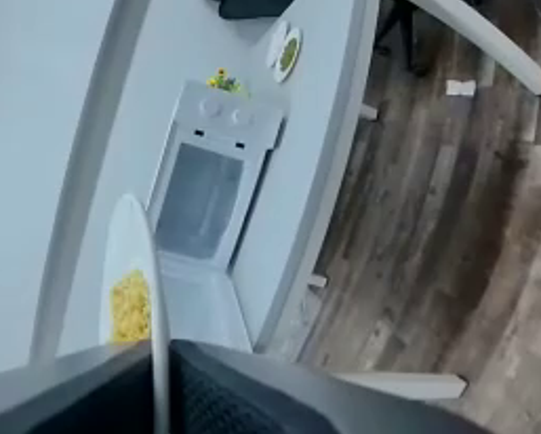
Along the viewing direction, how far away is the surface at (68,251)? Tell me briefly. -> Its depth is about 1.57 m.
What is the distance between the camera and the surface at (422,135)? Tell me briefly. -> Estimated at 1.38 m.
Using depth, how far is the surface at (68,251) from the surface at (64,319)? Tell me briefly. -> Just about 0.46 m.
